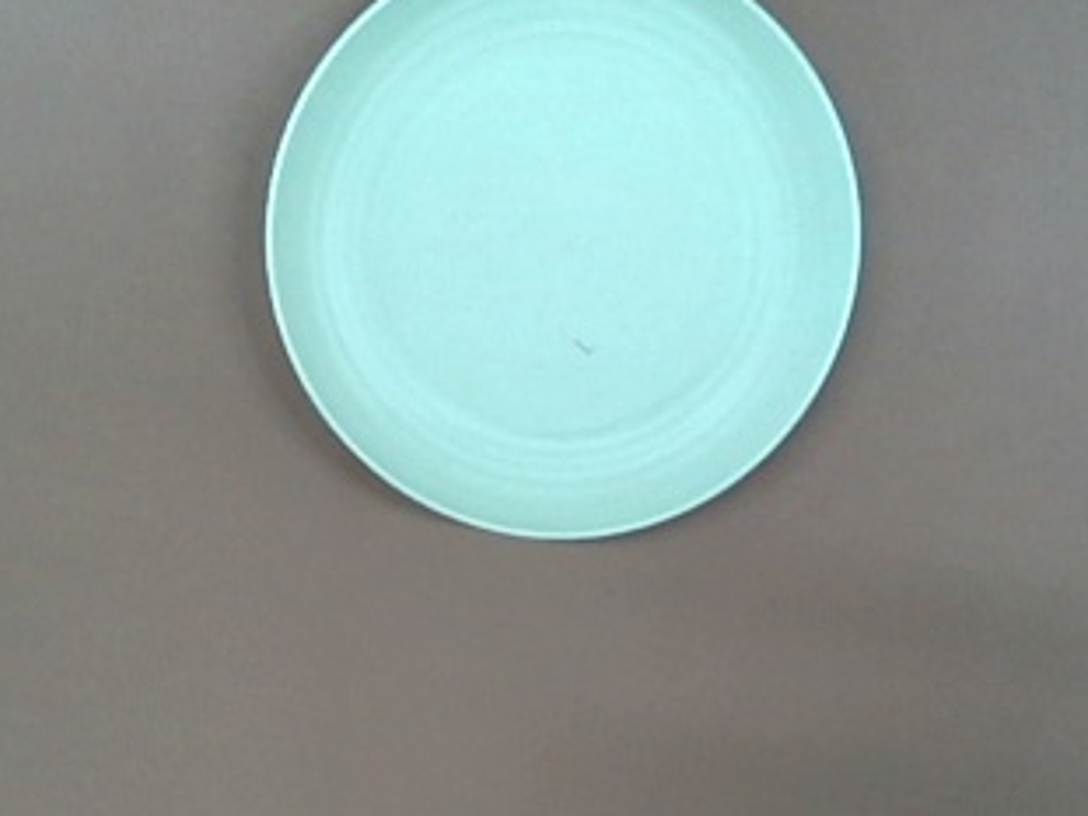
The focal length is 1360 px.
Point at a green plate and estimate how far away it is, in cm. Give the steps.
Position in the image: (568, 197)
Edge pixels: (267, 236), (858, 236)
Size in pixels = 858 − 267 = 591 px
Physical size ≈ 22.7 cm
Distance from the camera = focal length × physical size / size in pixels = 1360 × 22.7 / 591 = 52.2 cm
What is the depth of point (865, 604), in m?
0.575
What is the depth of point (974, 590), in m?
0.575
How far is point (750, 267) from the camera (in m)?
0.534
